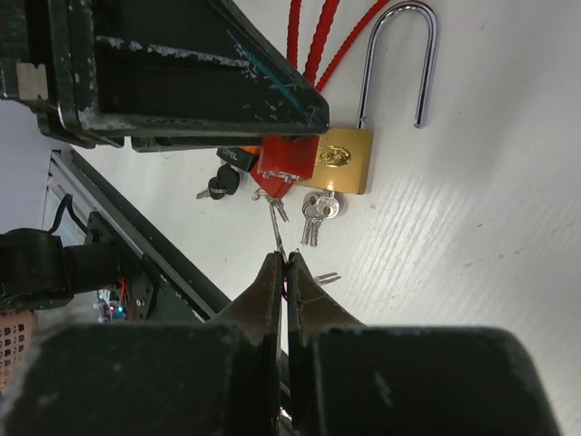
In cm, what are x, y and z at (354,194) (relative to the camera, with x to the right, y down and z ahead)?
(4.7, -1.8, 25.9)

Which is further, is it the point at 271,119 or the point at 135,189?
the point at 135,189

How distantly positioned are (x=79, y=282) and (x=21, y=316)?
1.408 feet

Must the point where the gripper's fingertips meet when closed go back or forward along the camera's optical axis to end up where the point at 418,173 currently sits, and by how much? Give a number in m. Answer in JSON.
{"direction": "forward", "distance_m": 0.079}

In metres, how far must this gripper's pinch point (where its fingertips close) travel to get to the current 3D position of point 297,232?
0.146

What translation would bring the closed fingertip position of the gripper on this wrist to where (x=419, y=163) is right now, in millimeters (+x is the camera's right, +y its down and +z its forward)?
(85, -52, 78)

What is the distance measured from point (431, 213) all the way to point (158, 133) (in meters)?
0.176

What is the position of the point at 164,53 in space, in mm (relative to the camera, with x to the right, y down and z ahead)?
(-38, -50, 106)

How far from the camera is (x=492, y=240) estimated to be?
0.669 ft

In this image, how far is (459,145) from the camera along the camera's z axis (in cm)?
21.3

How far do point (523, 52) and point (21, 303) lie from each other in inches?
19.28

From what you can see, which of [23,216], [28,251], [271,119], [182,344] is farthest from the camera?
[23,216]

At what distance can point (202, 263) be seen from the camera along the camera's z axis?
1.244ft

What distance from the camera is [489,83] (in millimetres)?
201

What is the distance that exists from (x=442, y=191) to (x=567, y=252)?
7.1 cm

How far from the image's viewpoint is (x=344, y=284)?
0.881 ft

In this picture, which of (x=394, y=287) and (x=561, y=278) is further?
(x=394, y=287)

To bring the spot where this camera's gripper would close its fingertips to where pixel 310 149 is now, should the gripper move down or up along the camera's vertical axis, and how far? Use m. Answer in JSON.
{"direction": "up", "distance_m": 0.044}

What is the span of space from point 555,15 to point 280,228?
22.1 centimetres

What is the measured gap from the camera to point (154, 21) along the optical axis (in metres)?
0.111

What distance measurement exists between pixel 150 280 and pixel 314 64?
1.204 feet

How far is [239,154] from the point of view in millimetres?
302

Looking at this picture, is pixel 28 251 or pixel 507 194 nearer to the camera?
pixel 507 194

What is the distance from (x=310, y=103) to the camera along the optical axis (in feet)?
0.427

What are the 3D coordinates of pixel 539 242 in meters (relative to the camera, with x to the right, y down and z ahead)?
(0.135, 0.013, 0.190)

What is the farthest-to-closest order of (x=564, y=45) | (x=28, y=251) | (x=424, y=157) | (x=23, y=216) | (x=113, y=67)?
1. (x=23, y=216)
2. (x=28, y=251)
3. (x=424, y=157)
4. (x=564, y=45)
5. (x=113, y=67)

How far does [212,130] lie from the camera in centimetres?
11.5
